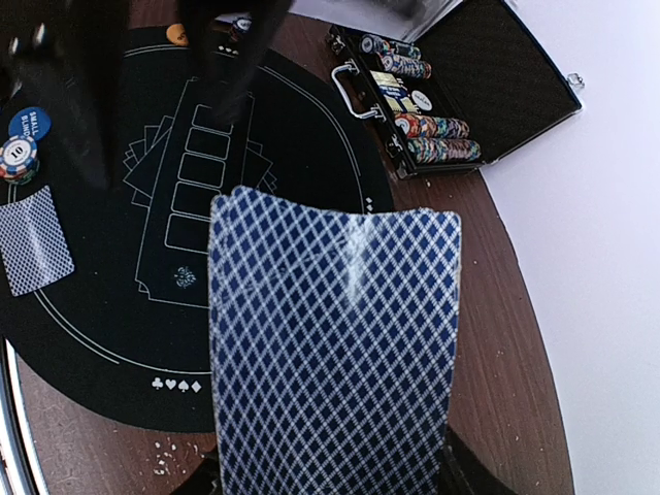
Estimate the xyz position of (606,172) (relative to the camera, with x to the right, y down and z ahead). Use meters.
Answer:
(0.431, -0.113, 0.431)

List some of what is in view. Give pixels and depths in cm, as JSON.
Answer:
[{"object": "card", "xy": [36, 242], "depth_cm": 22.1}]

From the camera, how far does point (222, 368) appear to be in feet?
0.210

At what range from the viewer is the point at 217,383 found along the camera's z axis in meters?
0.063

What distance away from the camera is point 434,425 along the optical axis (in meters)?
0.071

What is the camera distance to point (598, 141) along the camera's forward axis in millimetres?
436

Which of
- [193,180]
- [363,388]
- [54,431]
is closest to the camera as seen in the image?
[363,388]

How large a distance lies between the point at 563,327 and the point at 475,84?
461 mm

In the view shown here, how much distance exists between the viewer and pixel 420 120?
0.494 m

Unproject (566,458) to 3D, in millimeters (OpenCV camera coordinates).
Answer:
(431, 397, 466)

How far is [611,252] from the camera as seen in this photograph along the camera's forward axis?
43.7 cm

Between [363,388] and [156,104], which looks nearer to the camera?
[363,388]

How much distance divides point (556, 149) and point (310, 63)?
1.405ft

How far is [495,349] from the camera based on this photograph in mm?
457

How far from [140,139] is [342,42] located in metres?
0.360

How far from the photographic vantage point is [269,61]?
1.442 ft

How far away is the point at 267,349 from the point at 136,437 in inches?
9.49

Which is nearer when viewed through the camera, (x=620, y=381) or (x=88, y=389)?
(x=88, y=389)
